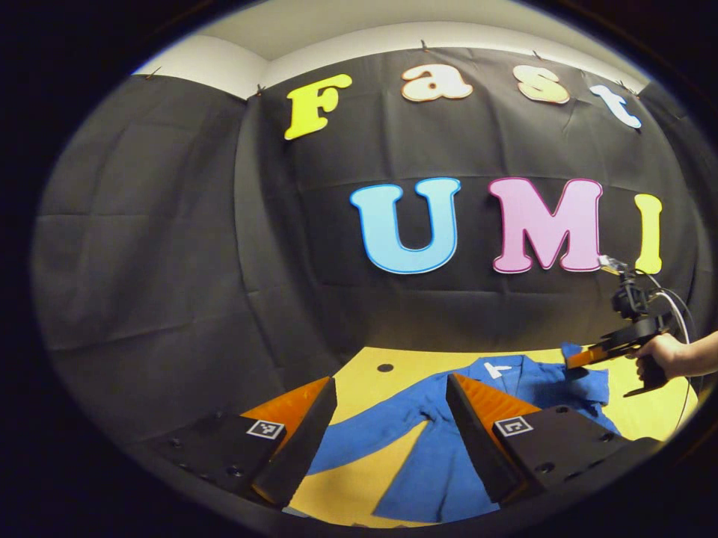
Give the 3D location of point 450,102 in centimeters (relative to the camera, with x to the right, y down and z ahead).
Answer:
(25.4, -58.2, 52.0)

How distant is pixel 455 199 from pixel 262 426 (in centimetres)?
68.7

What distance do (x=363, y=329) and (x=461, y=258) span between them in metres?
0.436

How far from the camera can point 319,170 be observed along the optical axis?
2.427ft

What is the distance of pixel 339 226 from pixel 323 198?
122mm

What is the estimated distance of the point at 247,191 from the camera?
2.537 feet

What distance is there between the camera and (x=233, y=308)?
0.723 metres

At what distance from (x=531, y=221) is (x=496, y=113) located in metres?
0.392

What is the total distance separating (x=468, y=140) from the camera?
541mm

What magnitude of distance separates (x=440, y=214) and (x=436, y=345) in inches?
18.81

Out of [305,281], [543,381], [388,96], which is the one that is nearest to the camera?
[543,381]

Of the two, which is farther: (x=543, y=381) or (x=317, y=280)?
(x=317, y=280)

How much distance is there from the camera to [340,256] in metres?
0.786

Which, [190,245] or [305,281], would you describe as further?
[305,281]

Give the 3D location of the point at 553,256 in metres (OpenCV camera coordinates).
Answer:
(0.545, -0.045, 0.514)

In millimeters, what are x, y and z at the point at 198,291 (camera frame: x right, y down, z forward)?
(-502, 72, 620)

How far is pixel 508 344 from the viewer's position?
626 millimetres

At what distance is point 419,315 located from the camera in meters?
0.726

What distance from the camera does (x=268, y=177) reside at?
0.809 meters

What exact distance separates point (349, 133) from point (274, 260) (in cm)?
56.7

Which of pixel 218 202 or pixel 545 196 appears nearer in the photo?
pixel 545 196

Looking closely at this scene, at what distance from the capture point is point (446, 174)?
59.5 cm

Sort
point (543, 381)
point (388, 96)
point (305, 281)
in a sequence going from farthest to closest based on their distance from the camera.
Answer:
point (305, 281) > point (388, 96) > point (543, 381)
